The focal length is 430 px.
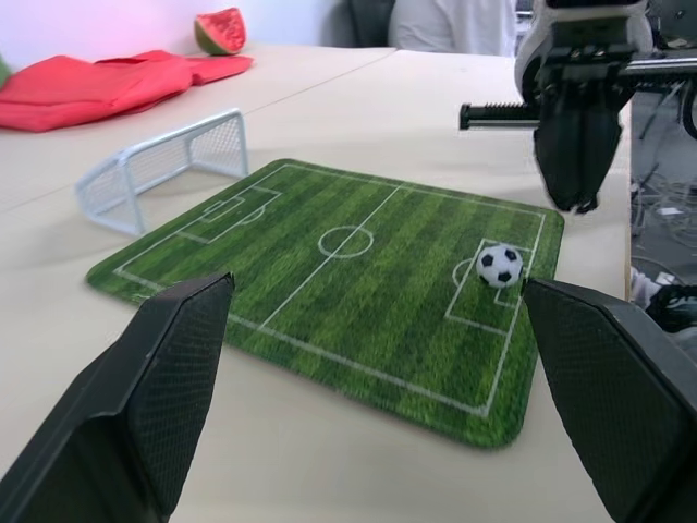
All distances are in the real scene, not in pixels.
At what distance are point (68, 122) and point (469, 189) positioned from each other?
45.2 cm

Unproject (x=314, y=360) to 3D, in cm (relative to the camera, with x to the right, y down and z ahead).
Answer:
(-1.3, 4.0, 17.6)

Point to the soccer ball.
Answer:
[500, 265]

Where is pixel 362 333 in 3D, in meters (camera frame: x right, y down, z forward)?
(0.007, 0.031, 0.188)

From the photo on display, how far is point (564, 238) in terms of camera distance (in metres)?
0.25

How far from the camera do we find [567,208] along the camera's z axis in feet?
0.62

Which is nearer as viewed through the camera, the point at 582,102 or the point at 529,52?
the point at 582,102

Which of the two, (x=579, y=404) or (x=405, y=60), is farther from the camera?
(x=405, y=60)

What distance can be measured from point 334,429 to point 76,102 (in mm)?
521

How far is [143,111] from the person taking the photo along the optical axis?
0.53m

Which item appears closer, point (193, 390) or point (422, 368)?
point (193, 390)

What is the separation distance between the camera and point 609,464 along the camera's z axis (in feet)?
0.23

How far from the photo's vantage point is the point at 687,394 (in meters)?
0.06

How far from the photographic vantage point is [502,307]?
7.83 inches

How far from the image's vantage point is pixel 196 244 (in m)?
0.26

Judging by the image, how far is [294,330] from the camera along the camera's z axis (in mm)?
192

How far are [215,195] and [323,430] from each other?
21.7cm

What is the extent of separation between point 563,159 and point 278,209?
178 mm
